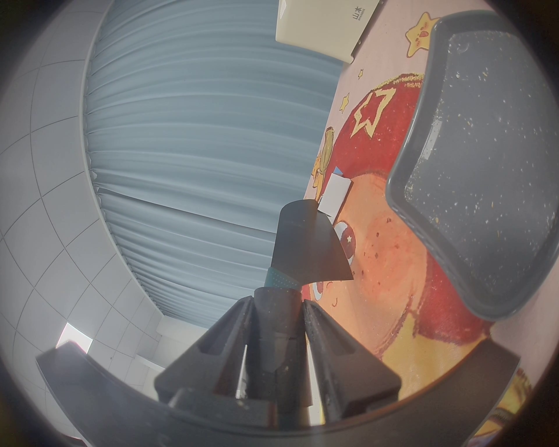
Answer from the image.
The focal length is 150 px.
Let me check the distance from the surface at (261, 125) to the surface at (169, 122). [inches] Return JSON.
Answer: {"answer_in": 23.7}
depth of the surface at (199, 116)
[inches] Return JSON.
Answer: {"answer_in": 27.8}
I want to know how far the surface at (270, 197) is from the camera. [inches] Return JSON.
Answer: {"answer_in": 38.7}
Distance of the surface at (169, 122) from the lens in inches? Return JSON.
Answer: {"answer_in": 28.1}
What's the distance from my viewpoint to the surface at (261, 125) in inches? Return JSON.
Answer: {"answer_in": 29.1}
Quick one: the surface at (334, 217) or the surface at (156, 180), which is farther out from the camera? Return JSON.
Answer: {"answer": "surface at (156, 180)"}
